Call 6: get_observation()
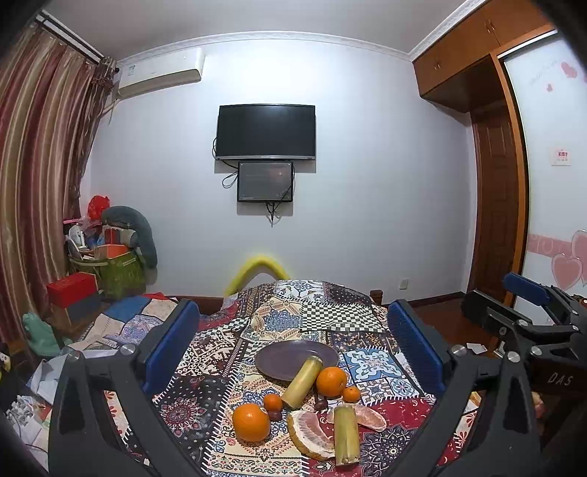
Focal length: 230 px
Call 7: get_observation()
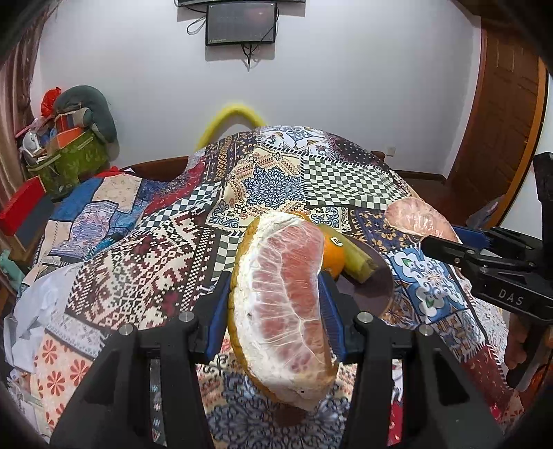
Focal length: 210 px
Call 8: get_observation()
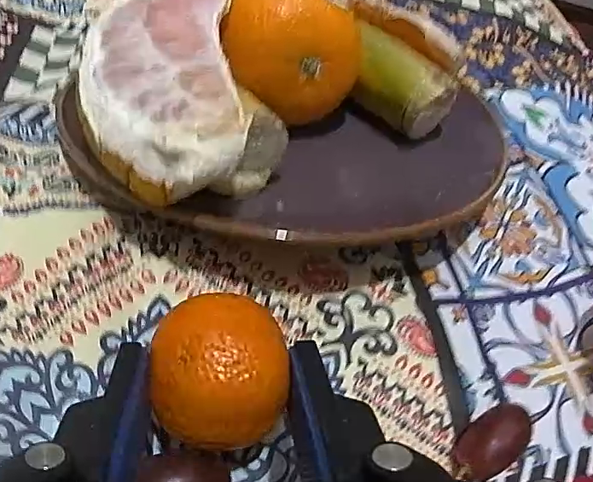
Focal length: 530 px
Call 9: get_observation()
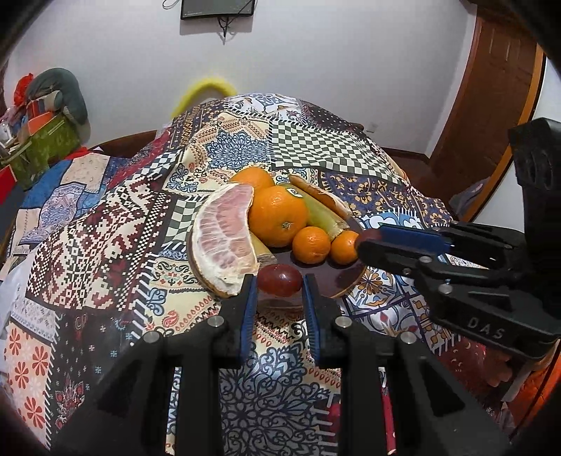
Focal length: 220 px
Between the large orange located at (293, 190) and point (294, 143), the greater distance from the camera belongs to point (294, 143).
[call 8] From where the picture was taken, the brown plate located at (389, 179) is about 0.7 ft away.
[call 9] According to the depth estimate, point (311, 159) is 1.2 ft from the camera.
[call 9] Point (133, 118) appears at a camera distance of 3.4 ft.
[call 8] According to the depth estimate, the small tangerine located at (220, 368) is 0.3 ft from the camera.
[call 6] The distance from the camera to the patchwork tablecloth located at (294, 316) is 2.5 ft.
